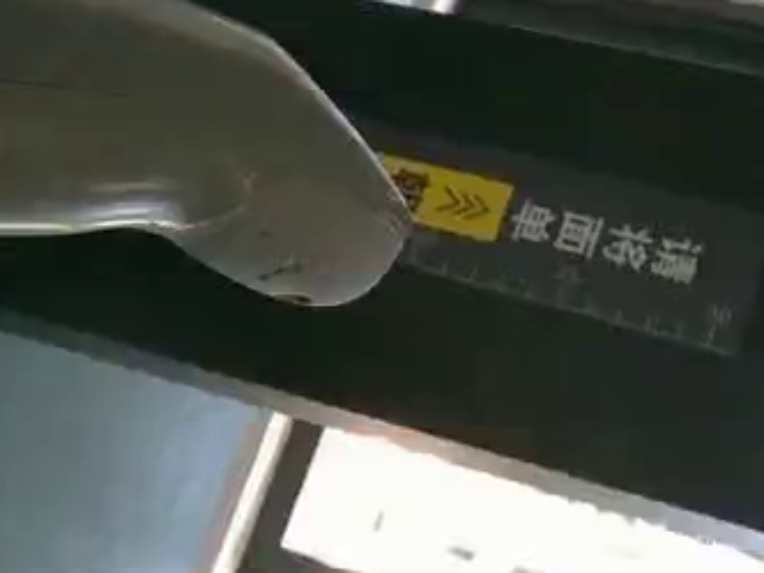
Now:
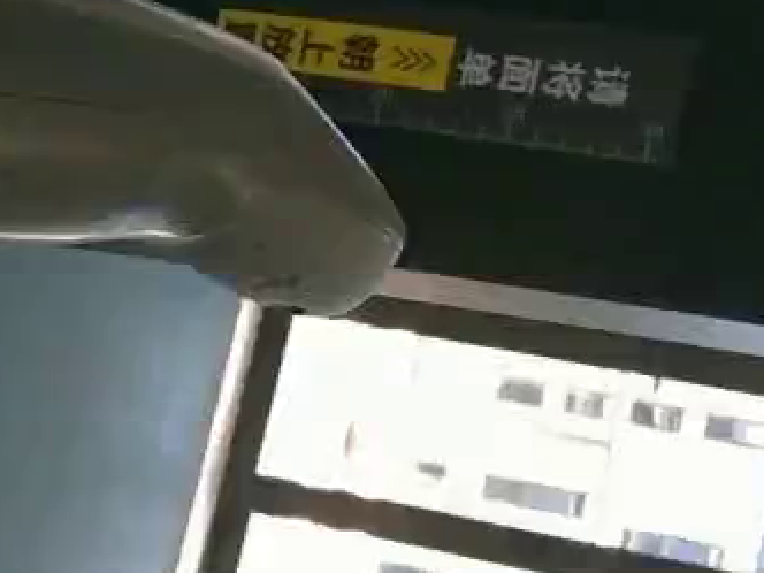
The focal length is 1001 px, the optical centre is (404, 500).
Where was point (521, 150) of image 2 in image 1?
[570, 317]
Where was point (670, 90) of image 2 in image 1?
[743, 273]
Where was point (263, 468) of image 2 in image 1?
[286, 543]
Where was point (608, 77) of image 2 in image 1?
[676, 249]
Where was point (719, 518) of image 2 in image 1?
out of view
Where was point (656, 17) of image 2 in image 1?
[736, 190]
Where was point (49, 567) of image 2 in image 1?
out of view
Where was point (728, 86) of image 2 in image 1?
out of view
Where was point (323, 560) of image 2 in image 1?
out of view
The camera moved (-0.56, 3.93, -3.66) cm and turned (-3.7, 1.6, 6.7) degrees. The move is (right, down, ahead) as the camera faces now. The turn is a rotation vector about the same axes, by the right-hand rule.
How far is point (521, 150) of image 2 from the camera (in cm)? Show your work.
Match in image 1: (570, 317)
Lens distortion: small
With the camera's turn undone = (570, 317) rotated by (3.7, -1.6, -6.7) degrees = (517, 234)
Parallax in y = 234 - 150 = 84 px
Pixels from centre = 234 - 500 = -266 px
Depth = (focal length × move down - pixels from centre × move ahead) / parallax = (1001 × 3.93 - (-266) × (-3.66)) / 84 = (3933.93 - 973.56) / 84 = 2960.37 / 84 = 35.2 cm
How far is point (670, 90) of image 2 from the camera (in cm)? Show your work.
Match in image 1: (743, 273)
Lens distortion: small
With the camera's turn undone = (743, 273) rotated by (3.7, -1.6, -6.7) degrees = (685, 169)
Parallax in y = 169 - 90 = 79 px
Pixels from centre = 169 - 500 = -331 px
Depth = (focal length × move down - pixels from centre × move ahead) / parallax = (1001 × 3.93 - (-331) × (-3.66)) / 79 = (3933.93 - 1211.46) / 79 = 2722.47 / 79 = 34.5 cm
